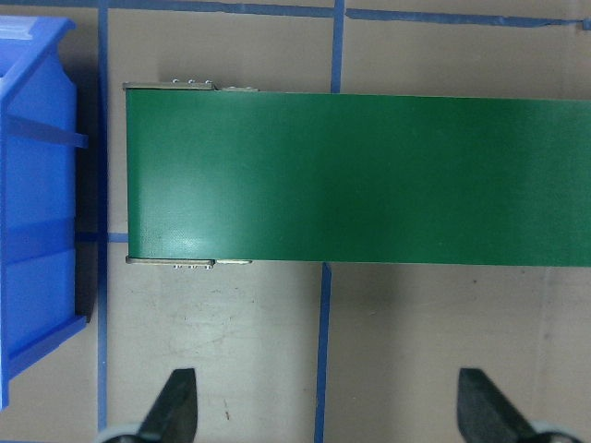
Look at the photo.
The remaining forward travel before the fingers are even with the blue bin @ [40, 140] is 0.21 m.
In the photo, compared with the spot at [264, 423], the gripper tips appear higher.
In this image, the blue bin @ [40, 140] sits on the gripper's left.
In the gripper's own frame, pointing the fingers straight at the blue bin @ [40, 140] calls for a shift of 0.23 m left and 0.10 m up.
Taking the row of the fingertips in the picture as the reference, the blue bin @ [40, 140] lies above it.
